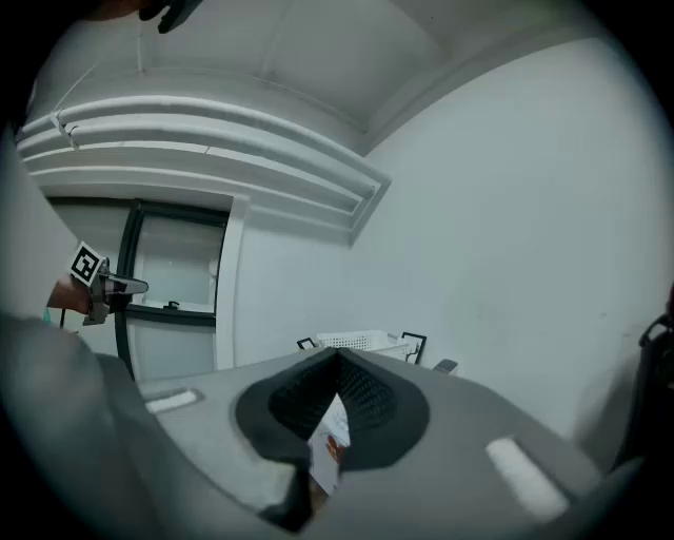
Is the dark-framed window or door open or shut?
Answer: It looks shut
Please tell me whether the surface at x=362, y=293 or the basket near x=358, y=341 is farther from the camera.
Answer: surface at x=362, y=293
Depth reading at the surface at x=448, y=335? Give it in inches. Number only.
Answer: 27.3
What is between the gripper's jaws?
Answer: Something white with a reddish-brown print
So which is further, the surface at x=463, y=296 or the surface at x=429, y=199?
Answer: surface at x=429, y=199
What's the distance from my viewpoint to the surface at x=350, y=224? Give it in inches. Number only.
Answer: 62.8
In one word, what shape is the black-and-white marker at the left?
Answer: Square
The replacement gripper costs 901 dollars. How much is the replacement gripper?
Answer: The replacement gripper costs 901 dollars.
